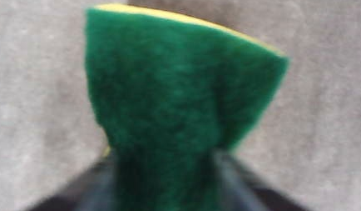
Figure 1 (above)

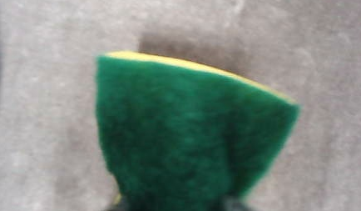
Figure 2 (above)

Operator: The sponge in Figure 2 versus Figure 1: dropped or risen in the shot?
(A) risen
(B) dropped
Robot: (B) dropped
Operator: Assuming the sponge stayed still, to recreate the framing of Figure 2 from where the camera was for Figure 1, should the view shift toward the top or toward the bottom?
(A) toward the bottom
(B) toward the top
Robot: (B) toward the top
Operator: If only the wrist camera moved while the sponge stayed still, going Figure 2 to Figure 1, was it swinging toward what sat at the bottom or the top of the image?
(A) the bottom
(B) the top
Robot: (A) the bottom
